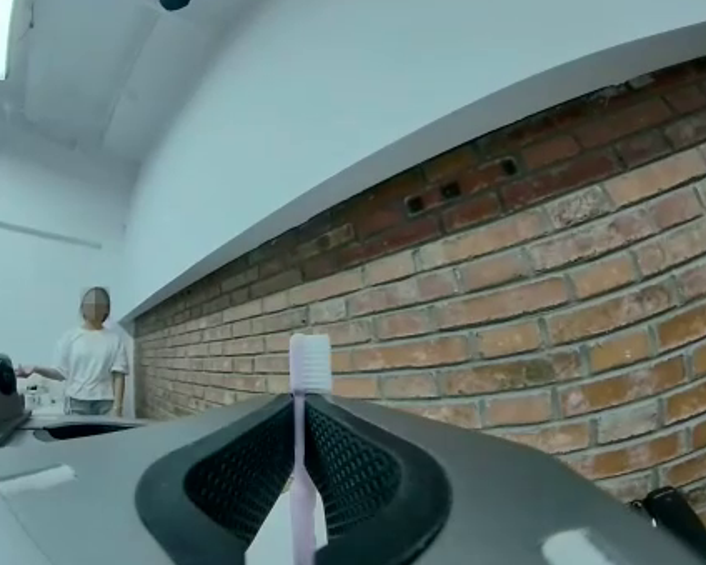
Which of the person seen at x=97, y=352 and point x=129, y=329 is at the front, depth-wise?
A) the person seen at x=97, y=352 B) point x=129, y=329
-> A
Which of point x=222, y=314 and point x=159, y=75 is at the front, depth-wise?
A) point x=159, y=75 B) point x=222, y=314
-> B
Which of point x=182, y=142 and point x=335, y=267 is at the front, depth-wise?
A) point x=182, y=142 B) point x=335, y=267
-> B
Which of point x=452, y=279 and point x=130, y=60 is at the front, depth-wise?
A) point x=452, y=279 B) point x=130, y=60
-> A
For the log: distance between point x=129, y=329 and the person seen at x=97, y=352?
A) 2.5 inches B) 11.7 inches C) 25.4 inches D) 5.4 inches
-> C
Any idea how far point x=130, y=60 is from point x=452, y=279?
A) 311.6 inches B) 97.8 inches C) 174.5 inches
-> B
